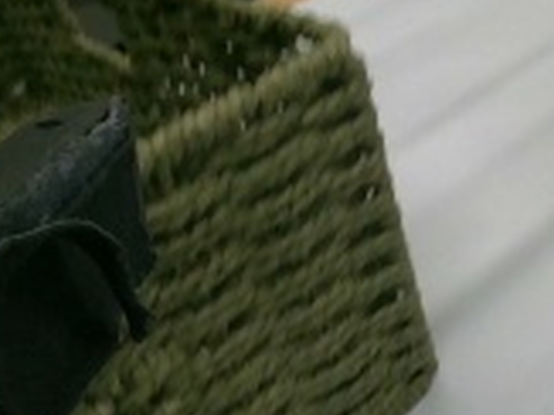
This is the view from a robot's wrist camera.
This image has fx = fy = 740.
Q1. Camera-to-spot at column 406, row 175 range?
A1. Around 327 mm.

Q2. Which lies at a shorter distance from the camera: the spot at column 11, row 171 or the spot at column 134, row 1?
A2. The spot at column 11, row 171, I think.

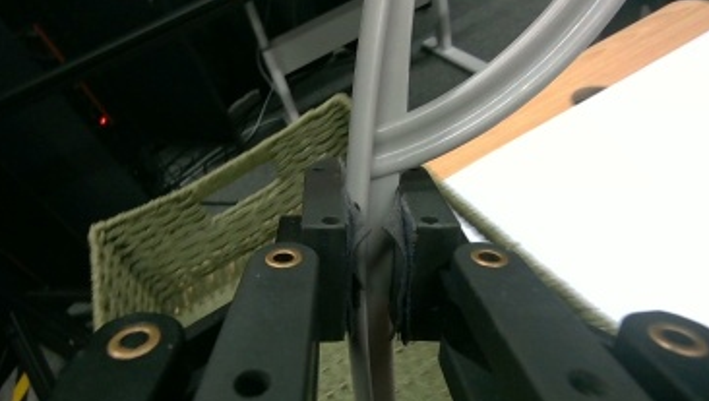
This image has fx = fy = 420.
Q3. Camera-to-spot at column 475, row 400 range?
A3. Around 71 mm.

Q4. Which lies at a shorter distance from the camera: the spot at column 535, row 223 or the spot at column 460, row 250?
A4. The spot at column 460, row 250, I think.

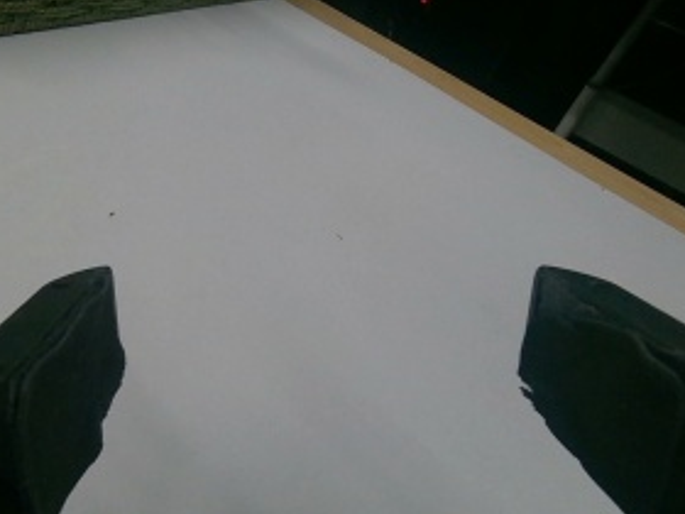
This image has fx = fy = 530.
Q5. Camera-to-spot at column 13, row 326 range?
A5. Around 68 mm.

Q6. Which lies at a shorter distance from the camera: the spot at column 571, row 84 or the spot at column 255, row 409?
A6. The spot at column 255, row 409, I think.

